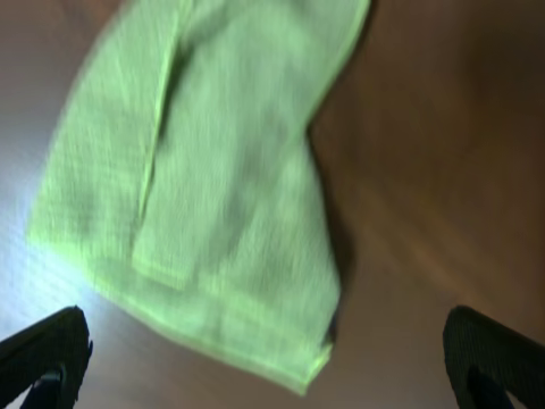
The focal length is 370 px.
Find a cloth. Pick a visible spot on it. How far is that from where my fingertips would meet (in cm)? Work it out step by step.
Where the fingertips would meet: pixel (259, 338), depth ~ 9.5 cm
Cloth: pixel (178, 208), depth ~ 21.1 cm
Ahead = object depth - fingertip depth = 21.1 - 9.5 = 11.6 cm
Right of the fingertips ~ -4.6 cm
Down from the fingertips ~ -3.2 cm
Total distance = sqrt(ahead**2 + right**2 + down**2) = sqrt(11.6**2 + (-4.6)**2 + (-3.2)**2) = 12.9 cm
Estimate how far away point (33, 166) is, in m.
0.234
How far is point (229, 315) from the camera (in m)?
0.255
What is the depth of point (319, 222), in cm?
22.6
